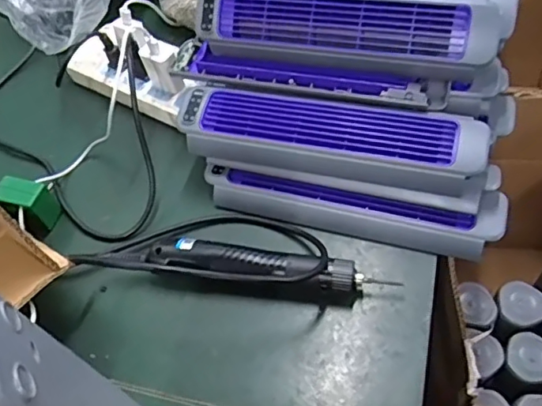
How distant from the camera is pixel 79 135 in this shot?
687mm

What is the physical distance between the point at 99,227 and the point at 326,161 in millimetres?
258

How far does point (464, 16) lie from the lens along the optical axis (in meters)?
0.494

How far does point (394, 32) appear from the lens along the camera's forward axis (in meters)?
0.527

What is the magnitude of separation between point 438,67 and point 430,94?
0.135 feet

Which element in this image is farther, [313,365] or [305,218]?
[305,218]

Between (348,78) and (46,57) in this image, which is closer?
(348,78)

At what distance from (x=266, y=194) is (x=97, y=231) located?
0.620 ft

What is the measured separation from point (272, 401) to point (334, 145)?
236 mm

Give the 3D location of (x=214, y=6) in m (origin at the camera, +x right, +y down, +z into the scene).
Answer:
(-0.060, -0.207, 0.576)

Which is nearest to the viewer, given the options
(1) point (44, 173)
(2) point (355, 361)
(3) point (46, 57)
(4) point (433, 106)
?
(2) point (355, 361)

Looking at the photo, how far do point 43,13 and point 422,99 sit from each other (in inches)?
22.00

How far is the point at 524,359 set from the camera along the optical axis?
87.6 cm

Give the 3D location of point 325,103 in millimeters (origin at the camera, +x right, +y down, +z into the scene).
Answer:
(55, -99, 547)

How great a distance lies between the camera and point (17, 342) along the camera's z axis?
223mm

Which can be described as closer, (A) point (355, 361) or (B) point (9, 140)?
(A) point (355, 361)

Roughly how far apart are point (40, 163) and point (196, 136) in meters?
0.223

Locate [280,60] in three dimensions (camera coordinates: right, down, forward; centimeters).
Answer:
(1.0, -14.8, 57.0)

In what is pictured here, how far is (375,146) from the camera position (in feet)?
1.716

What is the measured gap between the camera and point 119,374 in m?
0.513

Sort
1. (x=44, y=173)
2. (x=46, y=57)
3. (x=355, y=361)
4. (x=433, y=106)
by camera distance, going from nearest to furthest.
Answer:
(x=355, y=361) < (x=433, y=106) < (x=44, y=173) < (x=46, y=57)

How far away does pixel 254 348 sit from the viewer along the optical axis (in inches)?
19.84

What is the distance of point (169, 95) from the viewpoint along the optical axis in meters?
0.667
